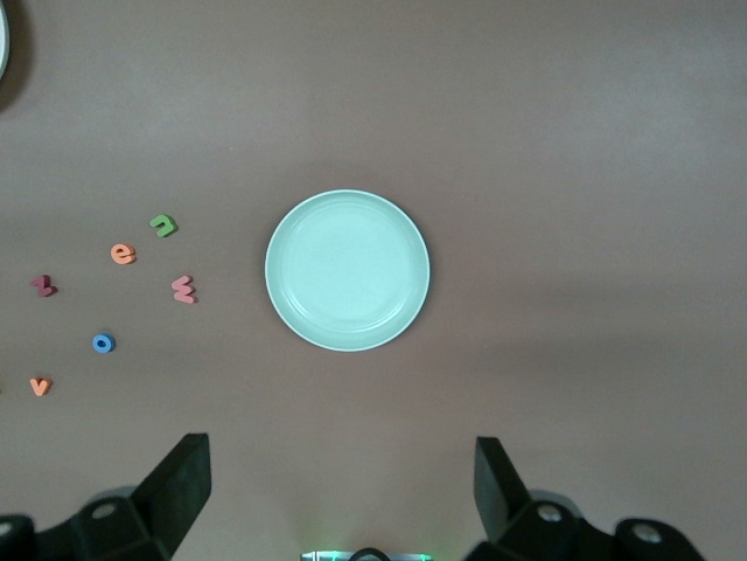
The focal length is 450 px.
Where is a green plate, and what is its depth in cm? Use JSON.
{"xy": [347, 270], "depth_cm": 56.3}
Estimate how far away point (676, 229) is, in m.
0.55
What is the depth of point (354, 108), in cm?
52.6
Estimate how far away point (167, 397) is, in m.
0.61
